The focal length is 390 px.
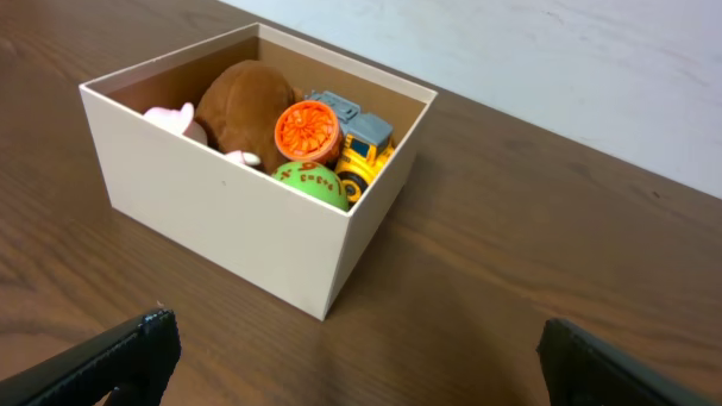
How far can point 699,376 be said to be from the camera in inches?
11.76

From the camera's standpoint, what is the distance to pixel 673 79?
0.476 metres

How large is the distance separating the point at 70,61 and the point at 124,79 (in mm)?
266

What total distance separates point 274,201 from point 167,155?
75mm

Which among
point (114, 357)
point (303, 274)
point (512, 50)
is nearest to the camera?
point (114, 357)

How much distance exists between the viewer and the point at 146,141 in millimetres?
226

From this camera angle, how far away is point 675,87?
0.480 m

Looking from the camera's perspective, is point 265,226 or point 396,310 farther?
point 396,310

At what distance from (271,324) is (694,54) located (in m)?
0.556

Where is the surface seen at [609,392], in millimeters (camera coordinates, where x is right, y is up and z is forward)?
(46, -35, 72)

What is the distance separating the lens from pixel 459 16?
53.5 centimetres

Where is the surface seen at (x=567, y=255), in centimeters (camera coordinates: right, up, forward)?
(20.0, -5.1, 37.4)

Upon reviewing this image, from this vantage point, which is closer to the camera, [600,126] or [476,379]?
[476,379]

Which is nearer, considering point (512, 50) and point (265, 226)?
point (265, 226)

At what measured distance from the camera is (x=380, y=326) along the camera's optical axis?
0.272m

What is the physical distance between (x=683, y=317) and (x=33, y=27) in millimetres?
773

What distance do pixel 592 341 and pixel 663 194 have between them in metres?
0.549

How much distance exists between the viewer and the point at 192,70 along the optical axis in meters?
0.302

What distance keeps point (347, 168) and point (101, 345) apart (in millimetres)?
263

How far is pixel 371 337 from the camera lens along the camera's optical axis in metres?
0.264

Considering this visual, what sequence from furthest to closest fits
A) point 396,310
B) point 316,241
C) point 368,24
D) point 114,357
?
1. point 368,24
2. point 396,310
3. point 316,241
4. point 114,357

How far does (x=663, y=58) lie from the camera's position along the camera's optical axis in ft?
1.539

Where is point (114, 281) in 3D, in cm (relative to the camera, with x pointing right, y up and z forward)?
(-16.3, -5.2, 25.2)
